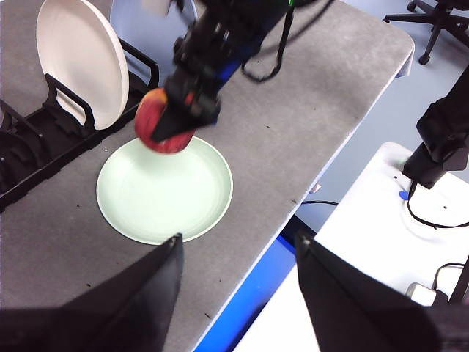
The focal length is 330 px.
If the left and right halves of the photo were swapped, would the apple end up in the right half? Yes
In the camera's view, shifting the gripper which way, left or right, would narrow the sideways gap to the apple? Left
